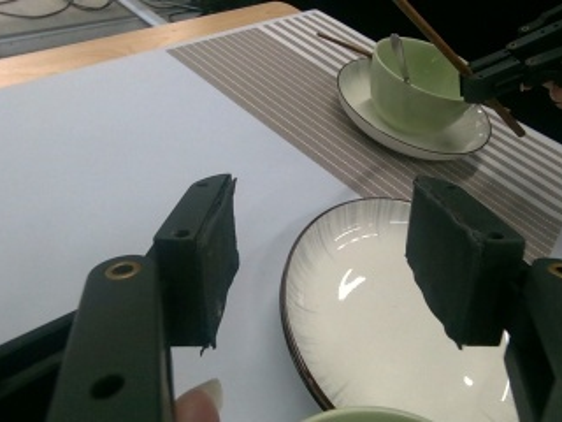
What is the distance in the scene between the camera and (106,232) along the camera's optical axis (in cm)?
27.0

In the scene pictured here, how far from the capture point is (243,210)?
30.7cm

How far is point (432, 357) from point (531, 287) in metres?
0.198

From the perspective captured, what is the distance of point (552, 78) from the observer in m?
0.268

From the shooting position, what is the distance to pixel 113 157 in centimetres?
31.9

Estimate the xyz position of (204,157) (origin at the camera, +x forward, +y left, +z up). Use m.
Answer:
(0.340, 0.067, 0.048)

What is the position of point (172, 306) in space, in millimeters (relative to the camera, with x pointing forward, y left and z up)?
(82, 23, -20)

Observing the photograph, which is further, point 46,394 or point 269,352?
point 269,352

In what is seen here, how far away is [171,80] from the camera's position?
0.409m

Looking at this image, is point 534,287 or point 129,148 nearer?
point 534,287

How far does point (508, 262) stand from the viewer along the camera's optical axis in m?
0.073

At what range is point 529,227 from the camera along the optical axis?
36.1cm

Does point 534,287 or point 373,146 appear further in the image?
point 373,146

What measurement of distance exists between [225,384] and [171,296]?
0.527ft

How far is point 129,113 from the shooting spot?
0.360 meters

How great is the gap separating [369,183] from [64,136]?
0.889 ft

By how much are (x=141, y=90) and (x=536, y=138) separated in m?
0.486
